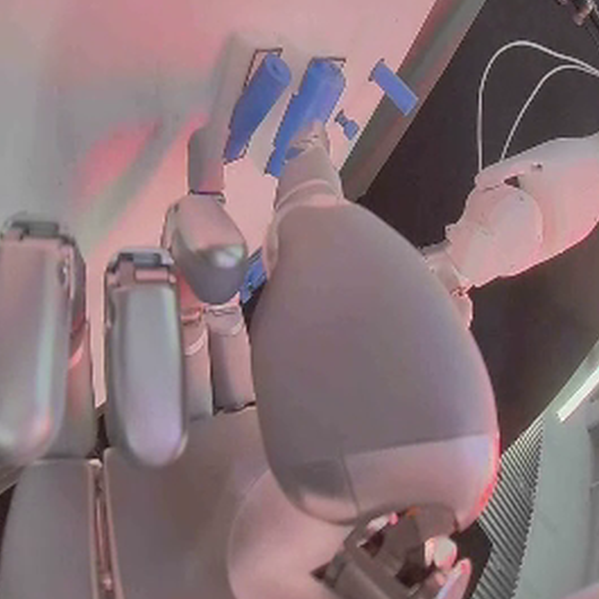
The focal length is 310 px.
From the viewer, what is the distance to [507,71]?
51.7 cm

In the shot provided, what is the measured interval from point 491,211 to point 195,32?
13.98 inches

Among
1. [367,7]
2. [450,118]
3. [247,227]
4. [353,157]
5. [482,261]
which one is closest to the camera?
[367,7]

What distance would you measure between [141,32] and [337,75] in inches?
4.04

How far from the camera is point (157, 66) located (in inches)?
3.38

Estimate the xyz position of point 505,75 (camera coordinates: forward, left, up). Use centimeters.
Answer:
(52.4, -48.2, 37.2)

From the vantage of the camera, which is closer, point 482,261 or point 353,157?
point 482,261

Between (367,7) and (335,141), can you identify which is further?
(335,141)

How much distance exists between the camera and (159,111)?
0.335 ft

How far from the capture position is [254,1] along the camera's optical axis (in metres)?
0.096

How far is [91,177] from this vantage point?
96mm

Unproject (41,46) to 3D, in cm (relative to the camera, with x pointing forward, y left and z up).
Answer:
(4.9, 6.8, 5.1)

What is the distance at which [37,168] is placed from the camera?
0.239 ft

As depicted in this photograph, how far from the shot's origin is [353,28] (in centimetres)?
16.6

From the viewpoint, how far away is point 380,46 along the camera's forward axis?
8.56 inches

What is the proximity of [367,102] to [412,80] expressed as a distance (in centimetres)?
18.1

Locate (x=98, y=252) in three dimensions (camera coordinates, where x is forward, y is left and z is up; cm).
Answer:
(12.9, 10.0, 1.6)

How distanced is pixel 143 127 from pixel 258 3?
64 mm

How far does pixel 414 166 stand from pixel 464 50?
270 millimetres

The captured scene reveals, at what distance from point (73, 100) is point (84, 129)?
0.47 inches

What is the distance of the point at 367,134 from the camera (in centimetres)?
40.8

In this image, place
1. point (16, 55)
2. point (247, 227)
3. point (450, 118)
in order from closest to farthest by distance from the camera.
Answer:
point (16, 55), point (247, 227), point (450, 118)

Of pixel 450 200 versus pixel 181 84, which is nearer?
pixel 181 84
